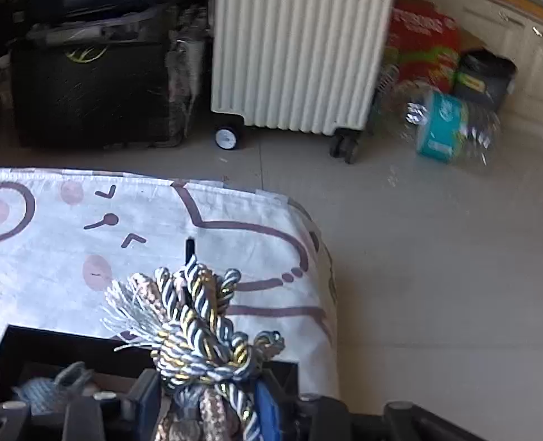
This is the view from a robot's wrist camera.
**Can you tell if the spot at pixel column 64, row 225 is more than 700 mm away from the camera?
a. Yes
b. No**
b

**Which is the far one, the spot at pixel column 485, row 209 or the spot at pixel column 96, row 189?
a. the spot at pixel column 96, row 189
b. the spot at pixel column 485, row 209**
b

**Compute the depth of the spot at pixel column 349, row 285 in camera coordinates.
a. 357 mm
b. 651 mm**
b

**More than 1000 mm between the camera and the spot at pixel column 156, row 128?
a. Yes
b. No**
b

**What distance separates the spot at pixel column 33, row 0 from the camera?
a. 357 mm
b. 747 mm
c. 1561 mm**
b

**What's the camera's distance to the spot at pixel column 127, row 125?
a. 1795 mm
b. 169 mm
c. 817 mm
d. 372 mm**
c

